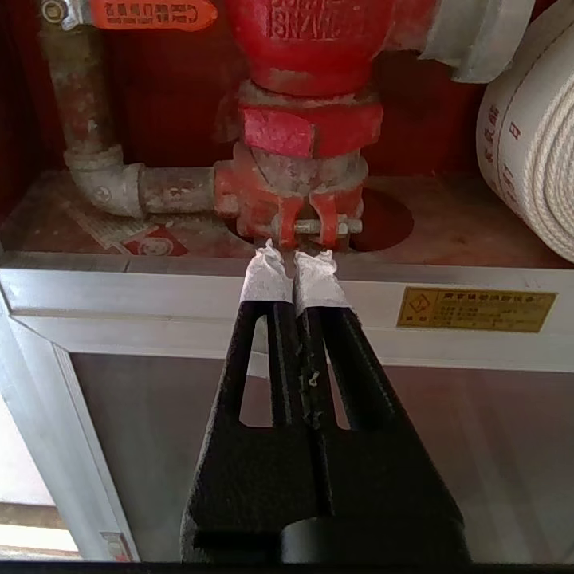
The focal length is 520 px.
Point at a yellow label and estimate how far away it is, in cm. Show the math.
Position in the image: (479, 309)
Edge pixels: (401, 306), (547, 313)
Size in the image = √((547 - 401)² + (313 - 306)²) = 146 px
Real size ≈ 9.2 cm
Depth = focal length · real size / size in the image = 520 · 9.2 / 146 = 32.8 cm
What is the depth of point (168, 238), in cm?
39.0
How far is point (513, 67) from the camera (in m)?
0.325
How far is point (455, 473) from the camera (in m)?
0.459
